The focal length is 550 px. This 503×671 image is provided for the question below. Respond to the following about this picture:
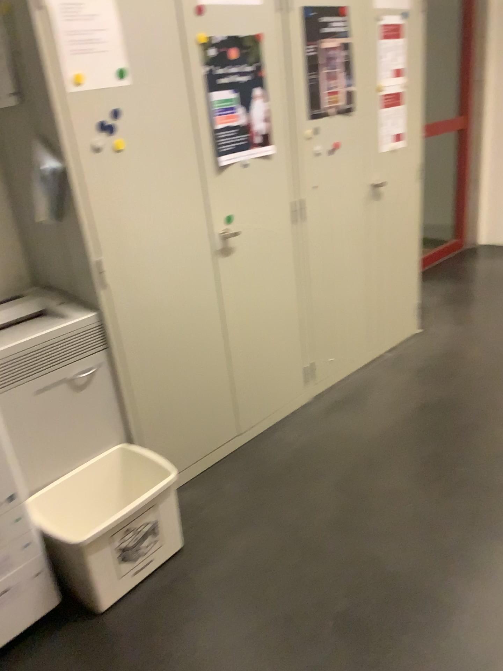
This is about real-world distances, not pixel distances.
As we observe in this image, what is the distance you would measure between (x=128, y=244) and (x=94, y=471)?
807 millimetres

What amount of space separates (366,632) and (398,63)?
2.49m

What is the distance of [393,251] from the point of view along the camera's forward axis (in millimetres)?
3057

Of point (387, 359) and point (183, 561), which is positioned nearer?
point (183, 561)

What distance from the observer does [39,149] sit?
1.71m

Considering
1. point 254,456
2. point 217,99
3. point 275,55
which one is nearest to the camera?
point 217,99

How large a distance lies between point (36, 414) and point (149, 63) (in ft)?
3.86

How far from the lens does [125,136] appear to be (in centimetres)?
177

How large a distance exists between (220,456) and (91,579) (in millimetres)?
820

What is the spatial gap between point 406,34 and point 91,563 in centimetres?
272

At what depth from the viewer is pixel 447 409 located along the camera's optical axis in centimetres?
256

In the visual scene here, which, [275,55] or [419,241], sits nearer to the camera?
[275,55]

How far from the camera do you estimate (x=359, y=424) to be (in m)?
2.52

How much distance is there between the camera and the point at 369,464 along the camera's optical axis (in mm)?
2244

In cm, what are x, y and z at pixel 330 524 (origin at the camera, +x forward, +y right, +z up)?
(195, 28, -69)

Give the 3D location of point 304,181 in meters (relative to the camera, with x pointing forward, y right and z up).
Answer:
(2.42, 0.23, 0.64)

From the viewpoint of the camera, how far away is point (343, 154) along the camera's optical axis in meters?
2.57

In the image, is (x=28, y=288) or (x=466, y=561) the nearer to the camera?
(x=466, y=561)

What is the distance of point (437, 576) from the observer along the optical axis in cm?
170

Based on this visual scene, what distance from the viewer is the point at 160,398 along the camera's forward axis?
2.10 metres

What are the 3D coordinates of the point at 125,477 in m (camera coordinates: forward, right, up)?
(2.01, -0.45, -0.54)

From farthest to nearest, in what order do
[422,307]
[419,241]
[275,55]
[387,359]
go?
[419,241]
[422,307]
[387,359]
[275,55]

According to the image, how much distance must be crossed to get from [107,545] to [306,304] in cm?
141
